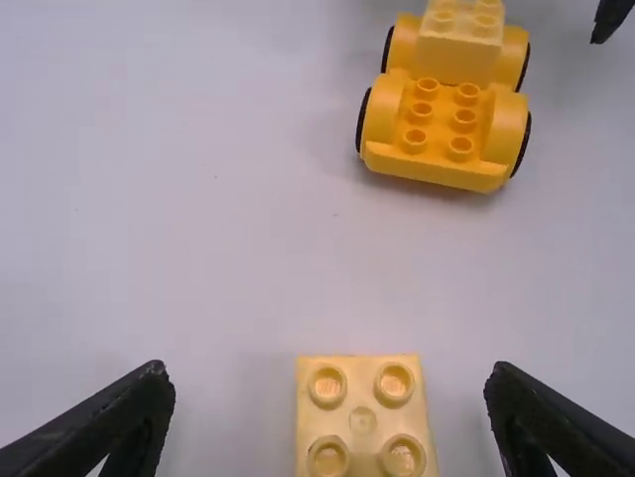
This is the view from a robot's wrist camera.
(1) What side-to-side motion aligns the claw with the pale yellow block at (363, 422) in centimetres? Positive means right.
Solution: +0.8
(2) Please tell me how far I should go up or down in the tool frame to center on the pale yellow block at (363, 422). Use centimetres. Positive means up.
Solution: -0.6
